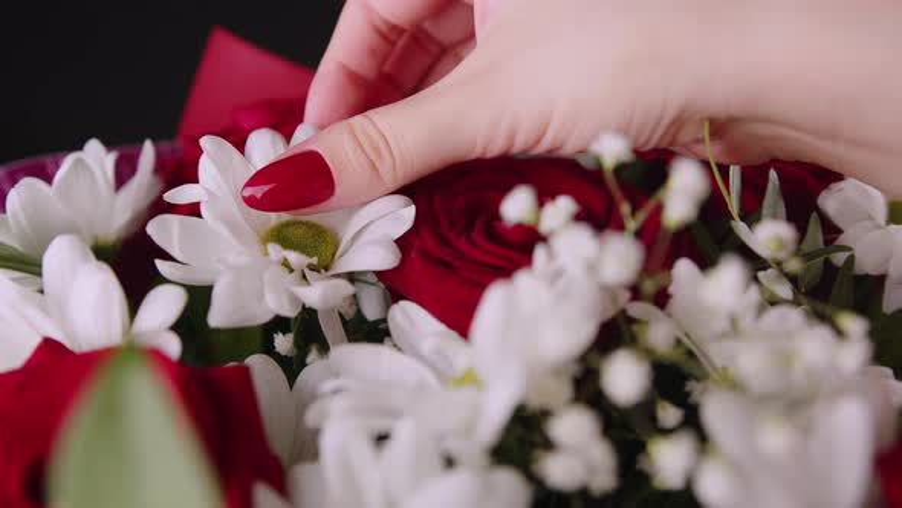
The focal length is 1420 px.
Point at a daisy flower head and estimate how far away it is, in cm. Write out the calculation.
Position in the image: (269, 242)
Opposite edges: (150, 224), (398, 257)
Size in pixels = sqrt((398 - 150)**2 + (257 - 224)**2) = 250 px
Physical size ~ 5.1 cm
Distance = focal length * physical size / size in pixels = 1420 * 5.1 / 250 = 29.0 cm
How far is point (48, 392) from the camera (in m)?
0.243
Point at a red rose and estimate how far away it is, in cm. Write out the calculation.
Position in the image: (480, 234)
Opposite edges: (389, 286), (587, 170)
Size in pixels = sqrt((587 - 389)**2 + (286 - 170)**2) = 229 px
Physical size ~ 4.7 cm
Distance = focal length * physical size / size in pixels = 1420 * 4.7 / 229 = 29.1 cm
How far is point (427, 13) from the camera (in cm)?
40.6
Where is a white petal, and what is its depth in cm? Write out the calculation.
Position in the image: (274, 406)
Opposite edges: (260, 355), (289, 465)
Size in pixels = sqrt((289 - 260)**2 + (465 - 355)**2) = 114 px
Physical size ~ 2.2 cm
Distance = focal length * physical size / size in pixels = 1420 * 2.2 / 114 = 27.4 cm
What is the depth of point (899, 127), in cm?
31.4
